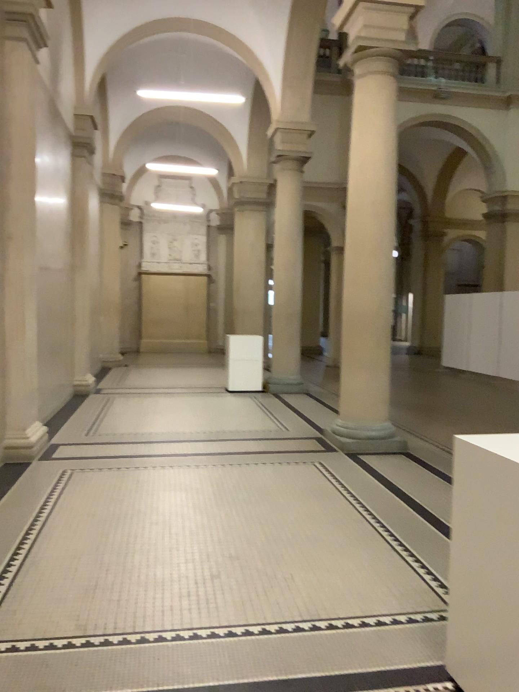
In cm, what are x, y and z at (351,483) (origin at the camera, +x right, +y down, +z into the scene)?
(76, 117, 485)

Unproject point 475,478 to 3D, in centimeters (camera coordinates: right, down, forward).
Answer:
(79, 49, 212)

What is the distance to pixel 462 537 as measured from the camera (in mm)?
2232

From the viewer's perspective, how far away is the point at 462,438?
2.29 m

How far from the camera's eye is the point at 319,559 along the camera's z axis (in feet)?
11.2

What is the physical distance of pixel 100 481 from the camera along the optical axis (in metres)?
4.79

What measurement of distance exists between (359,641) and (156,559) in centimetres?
131

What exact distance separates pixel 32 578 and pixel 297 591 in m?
1.43

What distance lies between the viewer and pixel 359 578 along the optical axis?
10.5ft

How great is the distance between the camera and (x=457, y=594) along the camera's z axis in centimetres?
225

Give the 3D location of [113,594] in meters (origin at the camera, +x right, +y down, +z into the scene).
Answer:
(-0.75, 1.28, 2.96)

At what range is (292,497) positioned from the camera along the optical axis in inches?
178

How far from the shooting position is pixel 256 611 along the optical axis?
111 inches

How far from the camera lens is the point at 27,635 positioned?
8.52ft
